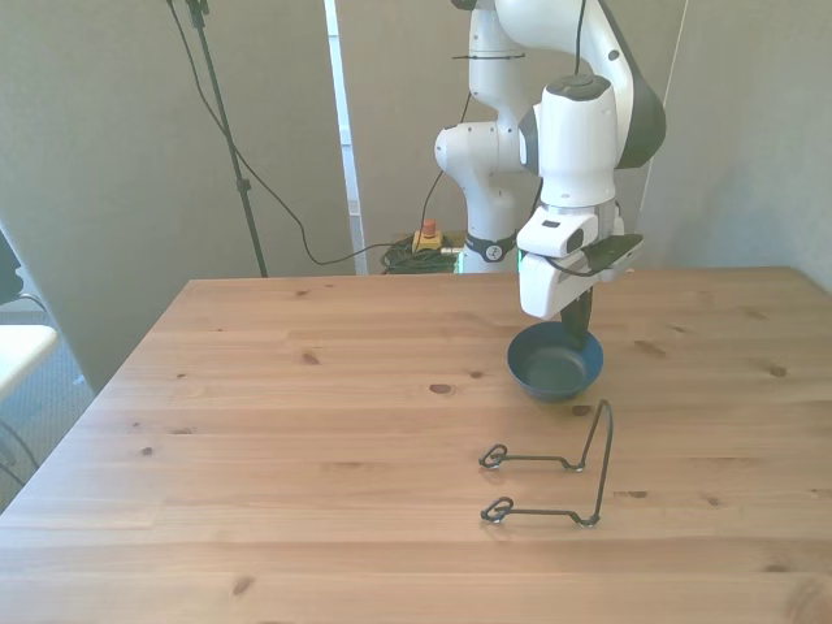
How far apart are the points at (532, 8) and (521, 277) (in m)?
0.378
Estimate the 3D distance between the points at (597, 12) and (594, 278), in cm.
35.1
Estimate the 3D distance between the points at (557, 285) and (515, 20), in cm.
38.9
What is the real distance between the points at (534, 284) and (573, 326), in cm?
13.1
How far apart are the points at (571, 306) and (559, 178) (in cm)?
17.5
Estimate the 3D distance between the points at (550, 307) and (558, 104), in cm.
22.2
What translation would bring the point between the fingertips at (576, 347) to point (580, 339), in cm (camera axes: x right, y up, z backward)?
-0.2, 1.2, 2.3
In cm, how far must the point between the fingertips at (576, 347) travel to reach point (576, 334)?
3.4
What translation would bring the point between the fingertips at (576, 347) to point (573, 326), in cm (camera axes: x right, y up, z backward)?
-1.4, 3.0, 3.2
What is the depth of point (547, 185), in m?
0.586
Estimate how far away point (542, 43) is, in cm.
72.5
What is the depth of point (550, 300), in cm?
59.0
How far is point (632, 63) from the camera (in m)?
0.644
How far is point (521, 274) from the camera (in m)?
0.600
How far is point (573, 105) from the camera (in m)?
0.528
